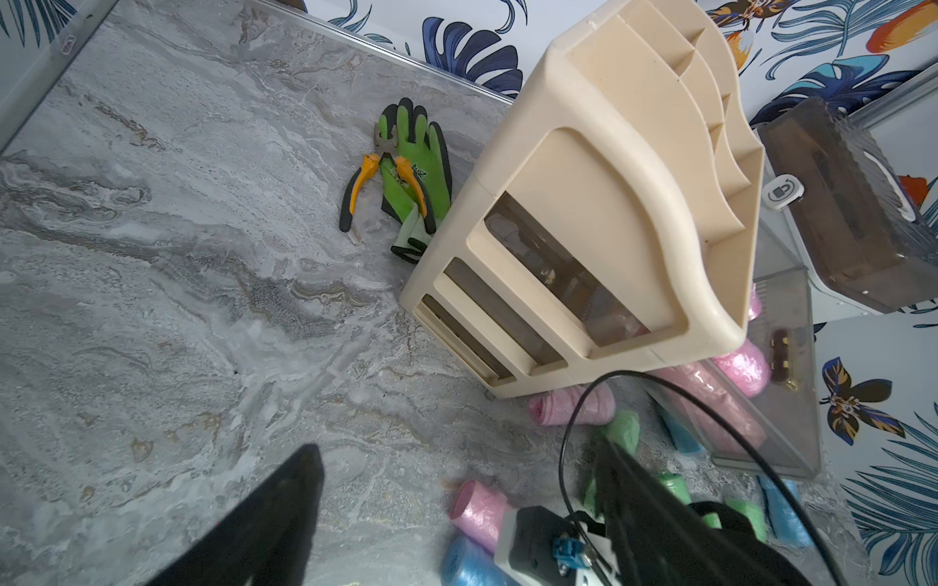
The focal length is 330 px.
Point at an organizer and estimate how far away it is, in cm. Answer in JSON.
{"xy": [558, 226], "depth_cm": 18.1}
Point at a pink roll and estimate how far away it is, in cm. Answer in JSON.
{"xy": [480, 505], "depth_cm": 29.7}
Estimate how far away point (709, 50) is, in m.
0.24
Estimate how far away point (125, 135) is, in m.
0.32
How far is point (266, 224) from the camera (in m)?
0.34
